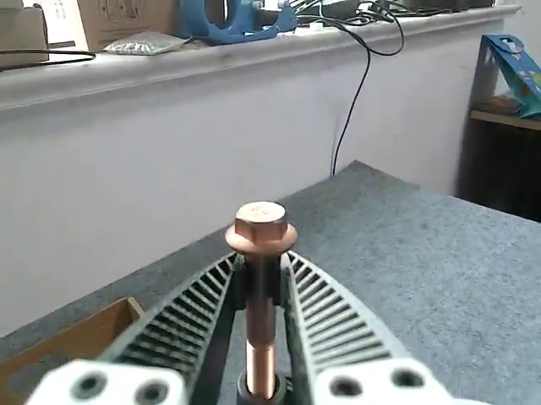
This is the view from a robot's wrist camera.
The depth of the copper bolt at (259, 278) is 12 centimetres.
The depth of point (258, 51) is 49 centimetres.
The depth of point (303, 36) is 53 centimetres.
